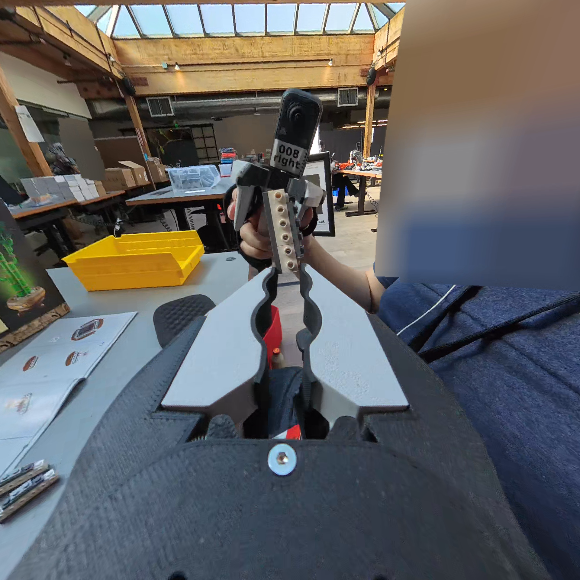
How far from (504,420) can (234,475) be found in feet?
0.693

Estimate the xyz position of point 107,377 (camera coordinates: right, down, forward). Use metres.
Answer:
(-0.300, 0.144, 0.400)

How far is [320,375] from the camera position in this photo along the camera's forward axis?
7.2 cm

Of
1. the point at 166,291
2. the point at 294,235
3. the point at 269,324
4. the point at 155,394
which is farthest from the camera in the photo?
the point at 166,291

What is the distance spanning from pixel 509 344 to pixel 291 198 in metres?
0.222

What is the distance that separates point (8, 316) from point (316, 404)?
68.9 cm

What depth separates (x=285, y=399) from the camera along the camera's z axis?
443 mm

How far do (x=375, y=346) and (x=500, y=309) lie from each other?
0.623 ft

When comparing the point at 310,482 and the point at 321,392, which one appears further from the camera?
the point at 321,392

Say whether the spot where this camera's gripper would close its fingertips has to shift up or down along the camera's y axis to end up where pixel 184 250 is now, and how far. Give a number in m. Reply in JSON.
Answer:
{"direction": "up", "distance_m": 0.119}

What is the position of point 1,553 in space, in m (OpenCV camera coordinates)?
(-0.263, 0.241, 0.222)

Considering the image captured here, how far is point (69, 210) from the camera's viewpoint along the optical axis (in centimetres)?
269.5

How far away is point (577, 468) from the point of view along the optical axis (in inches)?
5.47

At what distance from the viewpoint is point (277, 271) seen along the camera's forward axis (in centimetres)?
14.3

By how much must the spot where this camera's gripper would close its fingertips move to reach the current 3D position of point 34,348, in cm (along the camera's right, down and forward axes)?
(-49.5, 12.7, 32.0)

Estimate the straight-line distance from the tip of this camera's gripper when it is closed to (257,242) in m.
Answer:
0.130

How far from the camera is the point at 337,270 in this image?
0.412 m

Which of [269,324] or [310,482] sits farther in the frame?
[269,324]

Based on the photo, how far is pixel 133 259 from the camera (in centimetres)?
62.7

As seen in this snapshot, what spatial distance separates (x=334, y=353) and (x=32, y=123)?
17.829ft

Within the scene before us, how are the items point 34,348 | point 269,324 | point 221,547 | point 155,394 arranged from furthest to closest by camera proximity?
point 34,348 > point 269,324 > point 155,394 > point 221,547

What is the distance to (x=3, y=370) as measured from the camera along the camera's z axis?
16.74 inches

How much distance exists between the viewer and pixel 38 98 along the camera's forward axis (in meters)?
4.984

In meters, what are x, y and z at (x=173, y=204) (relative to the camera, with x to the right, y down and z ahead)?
(-0.869, -0.635, 1.811)

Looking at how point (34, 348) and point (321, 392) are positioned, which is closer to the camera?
point (321, 392)

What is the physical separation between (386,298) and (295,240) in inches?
9.24

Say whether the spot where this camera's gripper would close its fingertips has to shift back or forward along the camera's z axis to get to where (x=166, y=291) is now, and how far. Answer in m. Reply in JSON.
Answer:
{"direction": "forward", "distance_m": 0.502}
